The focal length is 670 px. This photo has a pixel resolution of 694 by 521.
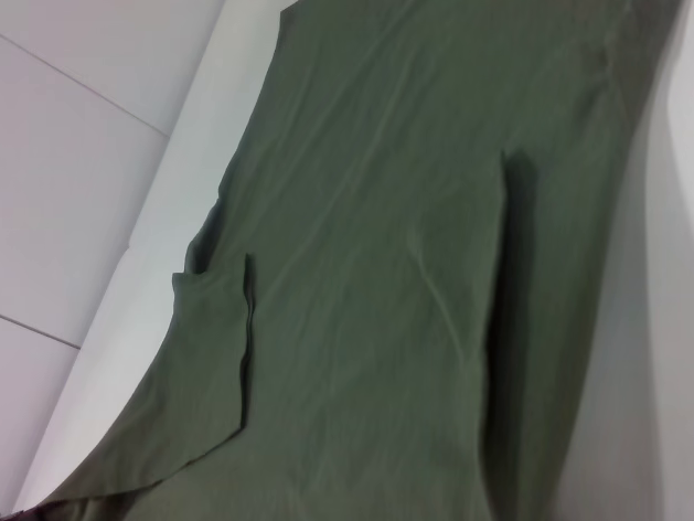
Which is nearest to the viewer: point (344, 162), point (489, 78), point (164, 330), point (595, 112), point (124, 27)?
point (595, 112)

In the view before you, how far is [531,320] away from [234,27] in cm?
95.7

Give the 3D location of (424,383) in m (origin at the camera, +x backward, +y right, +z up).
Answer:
(-0.328, 0.038, -0.060)

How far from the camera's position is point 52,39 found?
1.059 metres

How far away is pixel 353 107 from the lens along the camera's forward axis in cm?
56.0

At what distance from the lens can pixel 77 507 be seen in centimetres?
60.6

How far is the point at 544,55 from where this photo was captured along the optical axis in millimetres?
370

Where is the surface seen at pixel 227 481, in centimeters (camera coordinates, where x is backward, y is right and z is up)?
(-43.9, -7.8, -14.4)

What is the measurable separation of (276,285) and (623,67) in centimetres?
28.9

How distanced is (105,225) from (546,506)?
0.921 metres

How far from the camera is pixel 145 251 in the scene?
921 mm

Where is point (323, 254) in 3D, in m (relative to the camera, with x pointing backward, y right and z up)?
(-0.472, -0.016, 0.004)

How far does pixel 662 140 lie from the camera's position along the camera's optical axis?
0.282 m

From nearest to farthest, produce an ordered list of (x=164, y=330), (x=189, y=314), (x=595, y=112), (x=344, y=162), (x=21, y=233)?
1. (x=595, y=112)
2. (x=344, y=162)
3. (x=189, y=314)
4. (x=164, y=330)
5. (x=21, y=233)

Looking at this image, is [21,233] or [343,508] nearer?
[343,508]

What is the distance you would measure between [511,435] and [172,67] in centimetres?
106.8

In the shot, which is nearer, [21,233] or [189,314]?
[189,314]

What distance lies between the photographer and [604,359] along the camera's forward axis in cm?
26.2

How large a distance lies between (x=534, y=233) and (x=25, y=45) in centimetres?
97.0

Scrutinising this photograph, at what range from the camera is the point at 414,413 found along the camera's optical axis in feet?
1.067

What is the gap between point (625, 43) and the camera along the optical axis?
322 mm

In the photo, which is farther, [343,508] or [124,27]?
[124,27]

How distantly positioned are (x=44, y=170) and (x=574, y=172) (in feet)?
2.945
